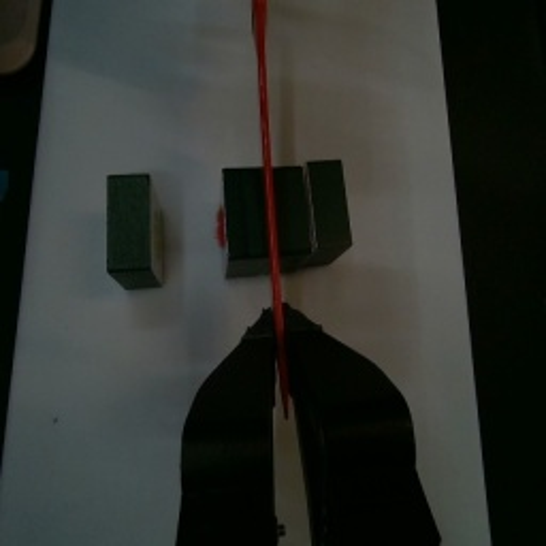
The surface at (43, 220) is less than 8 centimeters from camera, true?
no

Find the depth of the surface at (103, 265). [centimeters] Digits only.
17.5

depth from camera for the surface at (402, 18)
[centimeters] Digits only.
22.8

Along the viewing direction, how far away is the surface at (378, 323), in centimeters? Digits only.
19.0

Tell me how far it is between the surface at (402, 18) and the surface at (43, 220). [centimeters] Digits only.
24.7

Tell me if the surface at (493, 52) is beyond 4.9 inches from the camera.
yes

